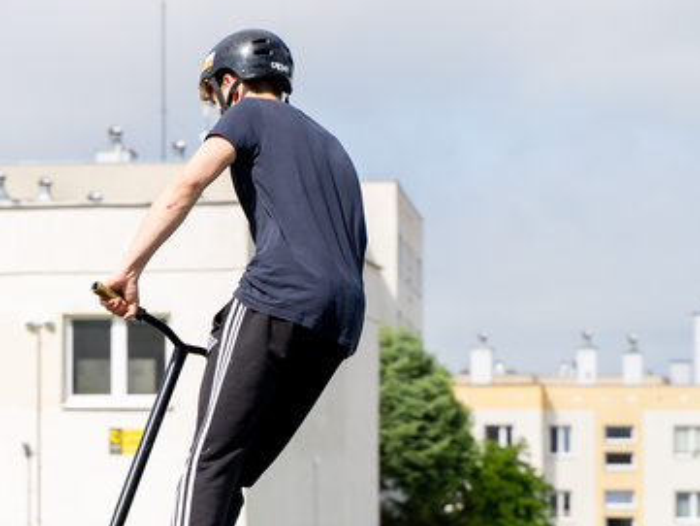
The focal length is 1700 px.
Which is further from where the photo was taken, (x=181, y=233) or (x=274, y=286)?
(x=181, y=233)

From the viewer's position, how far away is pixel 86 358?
104 feet

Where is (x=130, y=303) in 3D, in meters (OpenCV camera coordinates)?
(-0.64, 0.12, 4.93)

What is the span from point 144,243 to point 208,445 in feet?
2.00

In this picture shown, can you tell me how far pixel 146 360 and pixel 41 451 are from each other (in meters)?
2.60

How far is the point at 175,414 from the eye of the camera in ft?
99.2

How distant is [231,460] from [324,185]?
86 cm

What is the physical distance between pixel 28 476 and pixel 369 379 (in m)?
17.1

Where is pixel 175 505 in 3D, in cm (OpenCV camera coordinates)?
(-51, 71, 496)

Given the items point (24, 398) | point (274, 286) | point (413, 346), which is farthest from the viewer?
point (413, 346)

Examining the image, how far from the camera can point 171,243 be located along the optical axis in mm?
32260

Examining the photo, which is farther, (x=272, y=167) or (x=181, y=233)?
(x=181, y=233)

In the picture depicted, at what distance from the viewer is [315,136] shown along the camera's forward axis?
5.13 meters

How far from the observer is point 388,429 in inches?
2928

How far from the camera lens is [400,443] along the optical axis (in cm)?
7446

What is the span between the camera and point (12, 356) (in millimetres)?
31660

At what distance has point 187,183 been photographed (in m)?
4.85

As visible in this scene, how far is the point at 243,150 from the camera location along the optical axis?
500cm

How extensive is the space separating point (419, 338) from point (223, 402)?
72878 millimetres

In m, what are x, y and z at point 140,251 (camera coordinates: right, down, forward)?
(-0.59, -0.03, 4.81)

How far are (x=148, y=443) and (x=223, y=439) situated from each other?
34 centimetres

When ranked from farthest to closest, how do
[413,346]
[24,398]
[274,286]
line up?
1. [413,346]
2. [24,398]
3. [274,286]

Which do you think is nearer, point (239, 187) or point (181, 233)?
point (239, 187)
